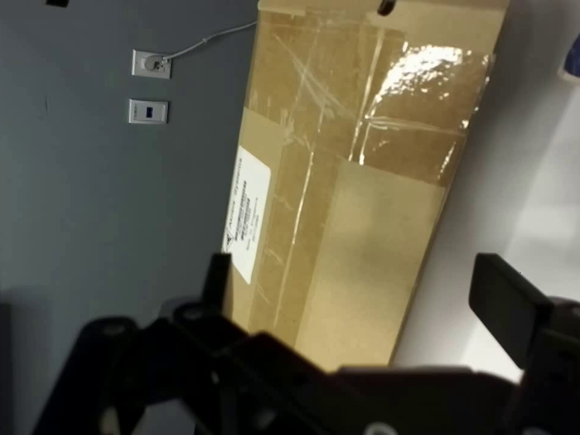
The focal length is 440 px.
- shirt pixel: Not in this picture
